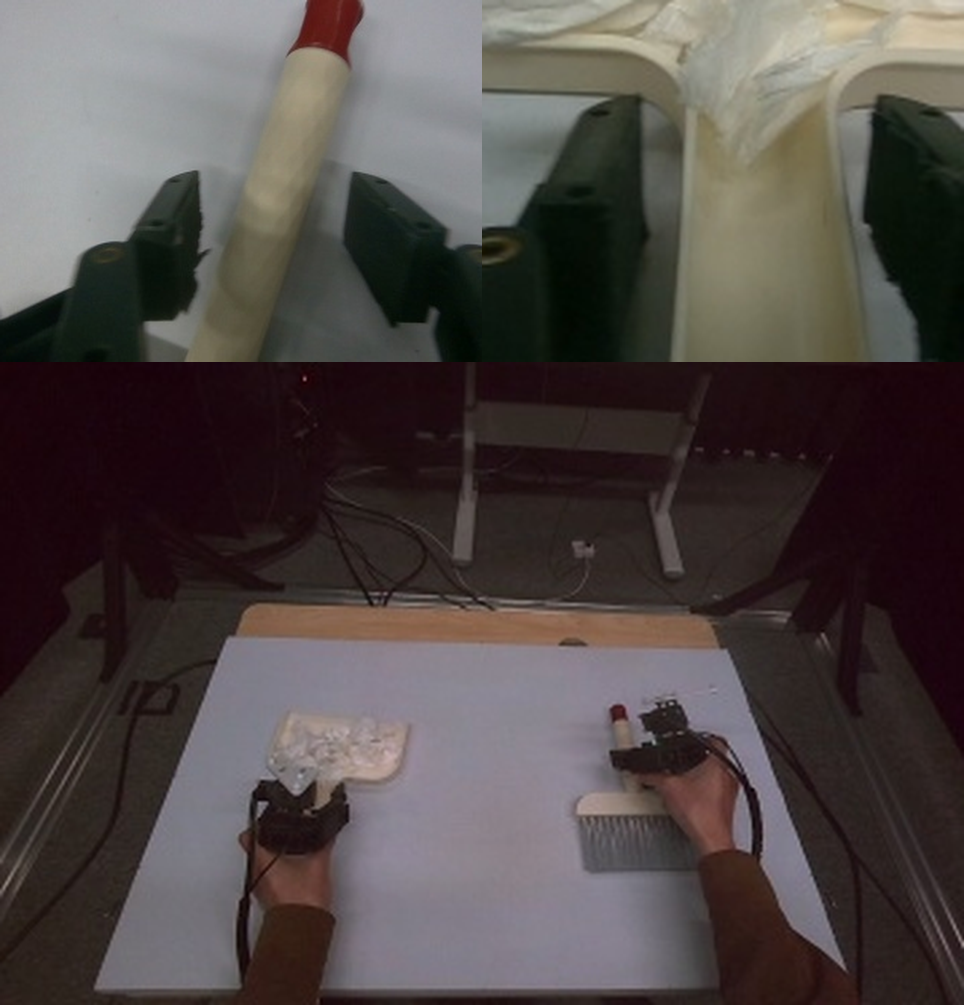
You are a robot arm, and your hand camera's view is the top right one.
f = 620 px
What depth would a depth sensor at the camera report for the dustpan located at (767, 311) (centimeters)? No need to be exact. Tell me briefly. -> Looks like 9 centimetres.
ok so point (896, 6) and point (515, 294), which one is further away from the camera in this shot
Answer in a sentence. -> The more distant is point (896, 6).
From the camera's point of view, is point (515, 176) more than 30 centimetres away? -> nope
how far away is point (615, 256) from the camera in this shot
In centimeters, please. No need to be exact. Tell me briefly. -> Roughly 8 centimetres.
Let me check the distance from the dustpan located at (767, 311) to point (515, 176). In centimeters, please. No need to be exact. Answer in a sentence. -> My estimate is 5 centimetres.
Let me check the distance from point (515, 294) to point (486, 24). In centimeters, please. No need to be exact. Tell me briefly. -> roughly 5 centimetres
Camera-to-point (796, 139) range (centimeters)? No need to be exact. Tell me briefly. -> Estimated at 10 centimetres.
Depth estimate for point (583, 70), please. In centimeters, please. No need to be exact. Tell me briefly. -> Maybe 10 centimetres.
